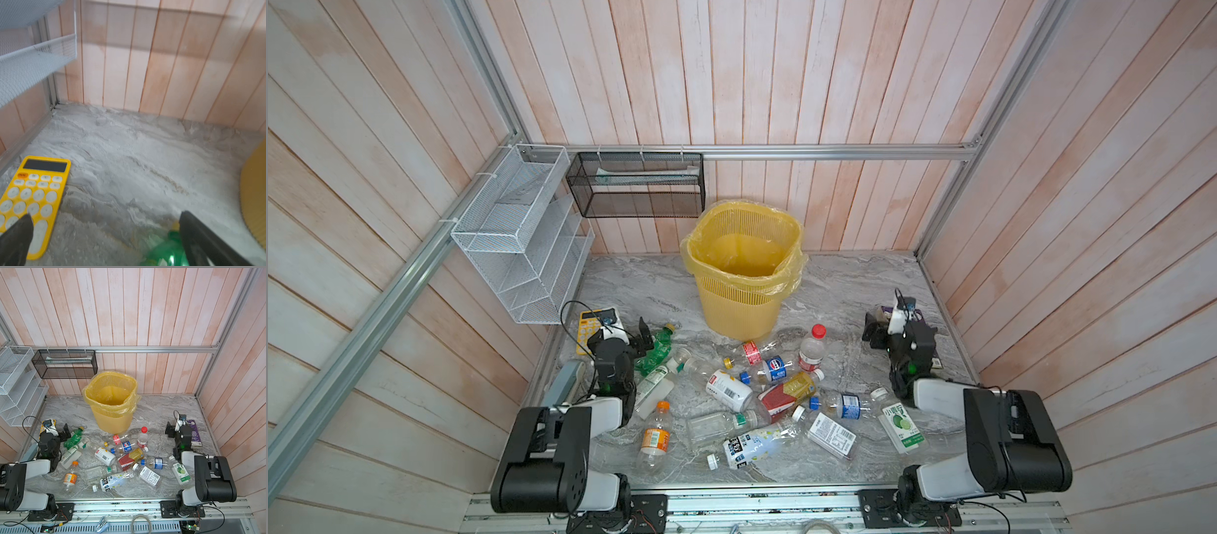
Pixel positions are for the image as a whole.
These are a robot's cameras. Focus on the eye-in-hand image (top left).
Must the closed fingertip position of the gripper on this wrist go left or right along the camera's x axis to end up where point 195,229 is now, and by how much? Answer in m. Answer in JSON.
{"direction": "right", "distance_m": 0.050}

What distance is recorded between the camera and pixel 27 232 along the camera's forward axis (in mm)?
76

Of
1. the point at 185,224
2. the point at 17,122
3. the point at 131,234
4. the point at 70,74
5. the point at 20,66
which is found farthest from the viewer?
the point at 70,74

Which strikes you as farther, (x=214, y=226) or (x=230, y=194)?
(x=230, y=194)

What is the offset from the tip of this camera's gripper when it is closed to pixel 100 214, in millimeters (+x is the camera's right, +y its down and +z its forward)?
(-30, 60, 123)

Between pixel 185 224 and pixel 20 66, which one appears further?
pixel 20 66

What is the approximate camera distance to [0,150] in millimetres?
296

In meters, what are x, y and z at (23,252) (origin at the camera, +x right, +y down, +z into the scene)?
(-0.060, 0.062, 0.071)

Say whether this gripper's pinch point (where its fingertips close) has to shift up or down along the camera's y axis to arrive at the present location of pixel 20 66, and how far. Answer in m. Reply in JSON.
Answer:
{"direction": "up", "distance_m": 0.131}

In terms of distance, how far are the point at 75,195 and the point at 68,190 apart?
1.4 centimetres

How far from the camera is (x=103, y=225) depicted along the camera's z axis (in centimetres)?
20.4

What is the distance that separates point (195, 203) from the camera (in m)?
0.261

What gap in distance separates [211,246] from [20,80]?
23.2 cm

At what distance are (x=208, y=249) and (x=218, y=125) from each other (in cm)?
44.3

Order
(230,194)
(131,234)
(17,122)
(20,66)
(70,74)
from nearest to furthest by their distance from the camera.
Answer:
1. (20,66)
2. (131,234)
3. (230,194)
4. (17,122)
5. (70,74)

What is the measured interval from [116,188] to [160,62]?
0.325m

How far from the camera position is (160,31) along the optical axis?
384 millimetres

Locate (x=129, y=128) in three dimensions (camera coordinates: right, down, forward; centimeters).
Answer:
(-1.4, -1.1, 38.6)

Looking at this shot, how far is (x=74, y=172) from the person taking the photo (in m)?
0.256

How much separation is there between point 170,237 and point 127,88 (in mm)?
364

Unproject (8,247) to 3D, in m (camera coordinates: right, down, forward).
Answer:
(-0.058, 0.050, 0.059)

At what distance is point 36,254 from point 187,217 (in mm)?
178

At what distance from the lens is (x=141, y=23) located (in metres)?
0.375

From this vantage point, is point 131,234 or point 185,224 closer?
point 185,224

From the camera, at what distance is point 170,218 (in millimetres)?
233

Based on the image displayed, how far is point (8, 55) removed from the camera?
14.1cm

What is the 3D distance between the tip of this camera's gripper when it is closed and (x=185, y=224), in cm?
4.8
